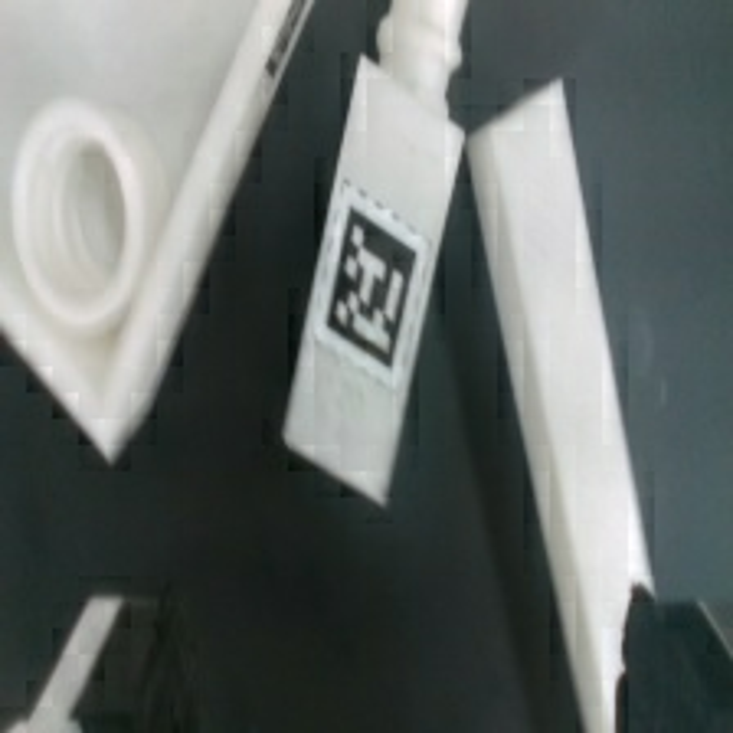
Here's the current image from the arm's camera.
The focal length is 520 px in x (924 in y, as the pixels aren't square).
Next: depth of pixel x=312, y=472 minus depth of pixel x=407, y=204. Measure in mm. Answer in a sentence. From the viewpoint, pixel x=312, y=472 is farther than pixel x=407, y=204 by approximately 33 millimeters.
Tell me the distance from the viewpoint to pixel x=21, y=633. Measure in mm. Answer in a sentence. The depth of pixel x=21, y=633 is 176 millimeters.
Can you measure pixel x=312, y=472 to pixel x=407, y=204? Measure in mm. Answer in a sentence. The vector from pixel x=312, y=472 to pixel x=407, y=204 has a length of 64 millimeters.
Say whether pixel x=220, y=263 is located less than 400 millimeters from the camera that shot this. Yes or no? Yes
